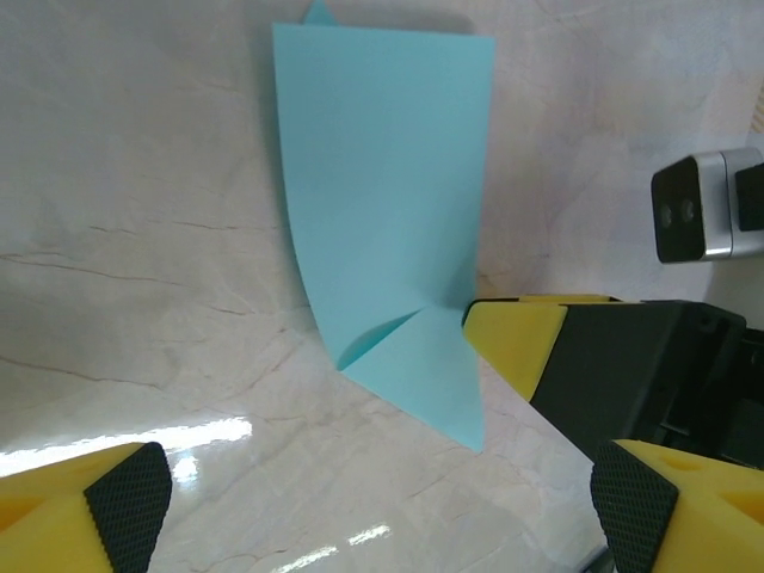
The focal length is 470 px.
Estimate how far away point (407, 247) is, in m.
0.175
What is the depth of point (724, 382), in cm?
15.1
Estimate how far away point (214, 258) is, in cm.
12.3
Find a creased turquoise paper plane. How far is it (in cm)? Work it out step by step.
Position in the image: (383, 108)
Endpoints: (375, 393), (384, 30)
Span in pixels = √((384 − 375)² + (393 − 30)²) = 363 px
True span ≈ 12.5 cm
Distance = focal length × true span / span in pixels = 470 × 12.5 / 363 = 16.2 cm
